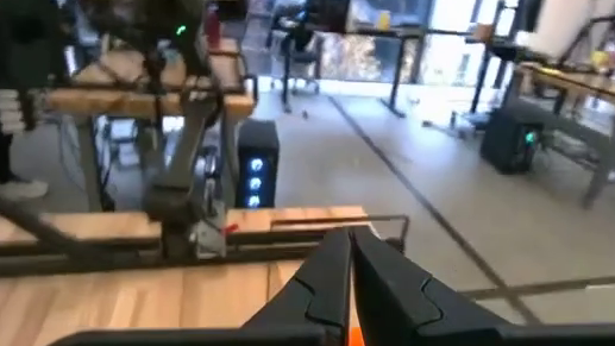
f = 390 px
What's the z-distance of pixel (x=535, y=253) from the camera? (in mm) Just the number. 2304
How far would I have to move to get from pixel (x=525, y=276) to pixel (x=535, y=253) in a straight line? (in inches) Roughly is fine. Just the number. 12
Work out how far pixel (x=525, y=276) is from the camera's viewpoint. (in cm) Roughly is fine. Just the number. 209
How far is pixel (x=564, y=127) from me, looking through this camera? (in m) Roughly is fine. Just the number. 2.98
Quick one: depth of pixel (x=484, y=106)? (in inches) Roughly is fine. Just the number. 175
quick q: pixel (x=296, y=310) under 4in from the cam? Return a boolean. True
